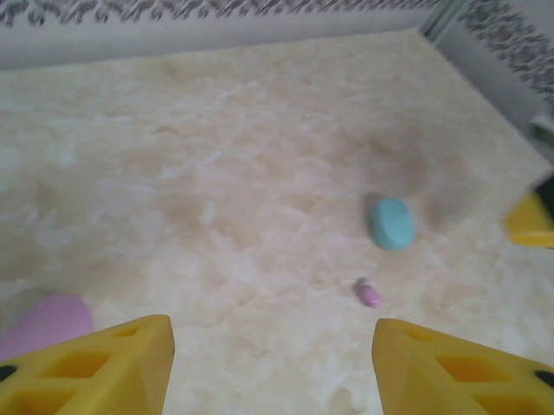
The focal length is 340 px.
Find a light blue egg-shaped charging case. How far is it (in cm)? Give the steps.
Pixel: (392, 223)
Edges: (391, 197), (391, 250)
Span in the image = 250 − 197 = 53 px
Actual span ≈ 6.0 cm
Depth = focal length × actual span / span in the image = 340 × 6.0 / 53 = 38.5 cm
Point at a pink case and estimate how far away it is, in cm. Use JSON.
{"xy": [43, 322], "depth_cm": 22.2}
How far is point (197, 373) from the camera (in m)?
0.255
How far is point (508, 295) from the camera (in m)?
0.398
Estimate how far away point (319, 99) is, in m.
0.471
